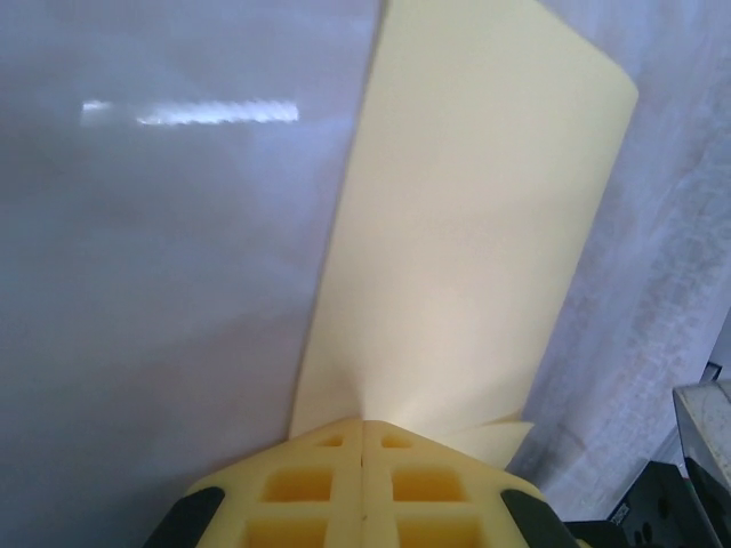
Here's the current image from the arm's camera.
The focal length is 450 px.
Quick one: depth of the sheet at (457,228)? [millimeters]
It's roughly 93 millimeters from the lens.

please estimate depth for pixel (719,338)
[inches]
Looks like 21.3 inches.

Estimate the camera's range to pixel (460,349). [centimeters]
11.1 centimeters from the camera.

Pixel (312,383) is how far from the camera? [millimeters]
Roughly 80 millimeters.

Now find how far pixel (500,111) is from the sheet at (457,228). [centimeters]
About 2.5 centimeters, straight-line.

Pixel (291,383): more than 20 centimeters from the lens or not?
no

